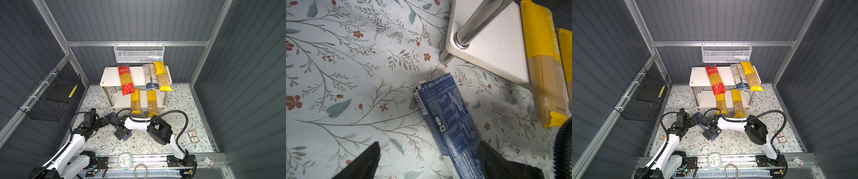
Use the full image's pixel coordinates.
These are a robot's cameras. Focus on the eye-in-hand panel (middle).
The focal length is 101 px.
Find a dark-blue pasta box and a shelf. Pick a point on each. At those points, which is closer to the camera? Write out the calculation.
Dark-blue pasta box: pixel (448, 116), depth ≈ 16.3 cm
Shelf: pixel (495, 43), depth ≈ 19.4 cm
Depths: 16.3 < 19.4
Answer: dark-blue pasta box
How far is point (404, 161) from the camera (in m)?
0.158
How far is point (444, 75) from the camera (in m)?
0.178
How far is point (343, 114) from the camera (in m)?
0.146
